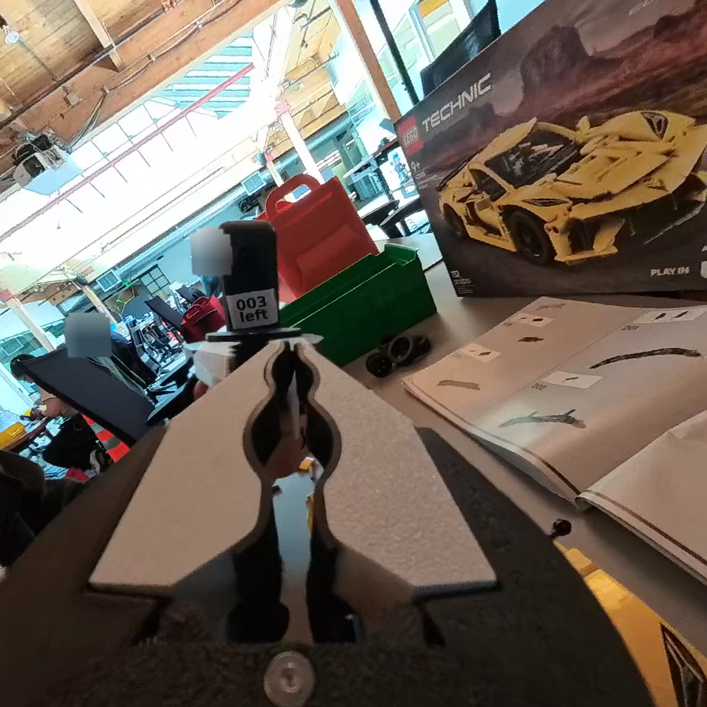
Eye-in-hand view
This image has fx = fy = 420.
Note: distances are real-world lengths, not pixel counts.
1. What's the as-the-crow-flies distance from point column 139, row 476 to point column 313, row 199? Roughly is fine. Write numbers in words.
forty-seven inches
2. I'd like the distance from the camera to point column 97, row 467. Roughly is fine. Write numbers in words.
one hundred twenty-two inches
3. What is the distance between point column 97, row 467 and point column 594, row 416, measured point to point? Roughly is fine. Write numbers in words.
one hundred forty-seven inches
